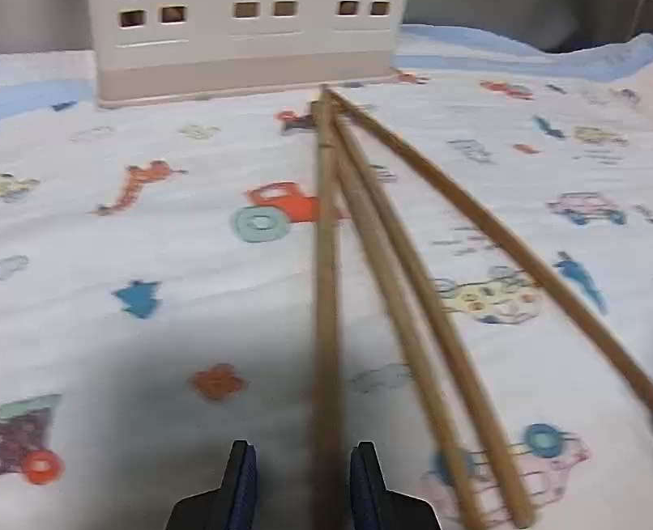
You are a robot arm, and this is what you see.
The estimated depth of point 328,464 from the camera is 12 centimetres.
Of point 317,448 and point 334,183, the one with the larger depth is point 334,183.
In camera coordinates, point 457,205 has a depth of 22 centimetres.
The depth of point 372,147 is 24 centimetres.
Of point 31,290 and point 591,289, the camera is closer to point 31,290.
